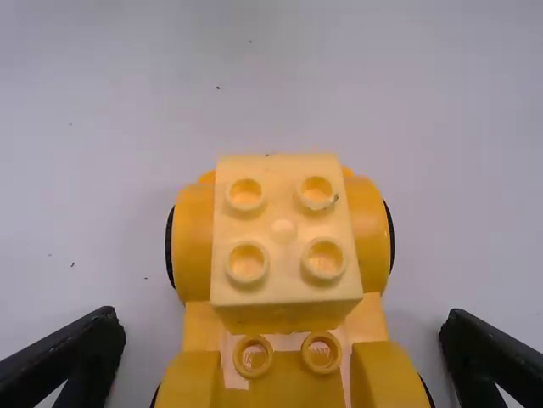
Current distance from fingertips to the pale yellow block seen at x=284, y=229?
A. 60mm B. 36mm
B
